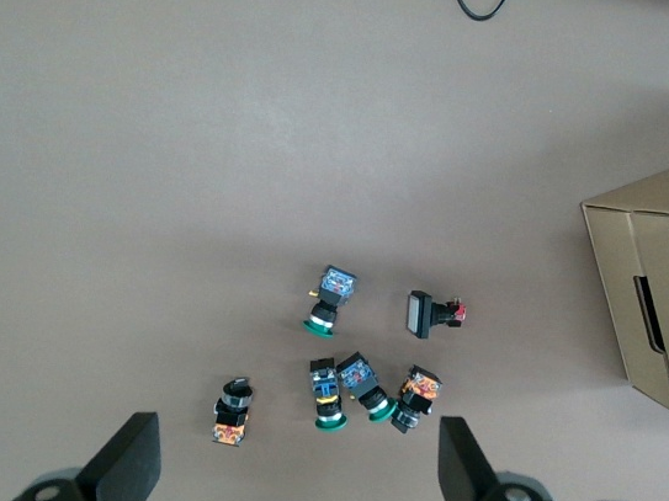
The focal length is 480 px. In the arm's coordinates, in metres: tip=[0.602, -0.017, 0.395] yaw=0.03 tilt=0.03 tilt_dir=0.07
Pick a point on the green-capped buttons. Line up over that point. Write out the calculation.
Green-capped buttons: at (351, 387)
Going straight down, the gripper lands at: (311, 265)
Error right in the image ≈ 0.043 m
Error up in the image ≈ -0.139 m
Image right, in the arm's axes = (cos(yaw), sin(yaw)) = (cos(0.03), sin(0.03)) = (1.000, 0.030)
Image up, in the arm's axes = (-sin(yaw), cos(yaw)) = (-0.030, 1.000)
Move = error right × image right + error up × image up = 0.043 × (1.000, 0.030) + (-0.139) × (-0.030, 1.000) = (0.047, -0.138) m
New position = tip + move = (0.602, -0.017) + (0.047, -0.138) = (0.649, -0.155) m
Length of the move = √(0.047² + (-0.138)²) = 0.146 m
Lined up to begin with (within 0.02 m)? 0.146 ≥ 0.02, so no
